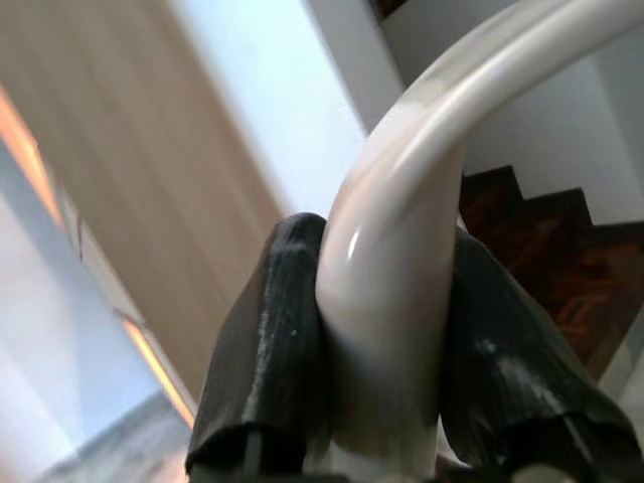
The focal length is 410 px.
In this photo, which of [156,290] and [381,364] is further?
[156,290]

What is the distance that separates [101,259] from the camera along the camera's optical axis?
2.927 ft

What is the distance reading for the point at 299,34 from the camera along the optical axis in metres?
0.765

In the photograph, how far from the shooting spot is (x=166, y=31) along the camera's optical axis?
3.095 feet

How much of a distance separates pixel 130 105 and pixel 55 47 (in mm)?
166

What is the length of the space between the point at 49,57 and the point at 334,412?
1.025m

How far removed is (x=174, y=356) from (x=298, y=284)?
964mm

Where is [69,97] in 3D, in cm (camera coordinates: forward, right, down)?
(85.1, -52.2, -28.4)

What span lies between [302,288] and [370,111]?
0.758 meters

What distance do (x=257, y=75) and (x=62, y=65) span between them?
1.302 ft

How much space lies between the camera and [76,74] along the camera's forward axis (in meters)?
0.858

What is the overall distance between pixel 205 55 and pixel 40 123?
36.5cm

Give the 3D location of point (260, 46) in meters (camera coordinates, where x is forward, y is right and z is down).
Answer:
(0.821, -0.122, -0.376)

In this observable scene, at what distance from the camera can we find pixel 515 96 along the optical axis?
0.068m

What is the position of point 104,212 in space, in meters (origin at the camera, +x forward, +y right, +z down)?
(0.878, -0.466, -0.045)

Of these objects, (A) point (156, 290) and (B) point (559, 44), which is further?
(A) point (156, 290)

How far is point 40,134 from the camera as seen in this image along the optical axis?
2.735 ft

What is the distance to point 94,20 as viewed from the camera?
869 mm

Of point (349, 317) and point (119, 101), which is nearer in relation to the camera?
point (349, 317)

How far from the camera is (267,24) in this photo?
79.0cm

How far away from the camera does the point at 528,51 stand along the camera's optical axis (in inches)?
2.52
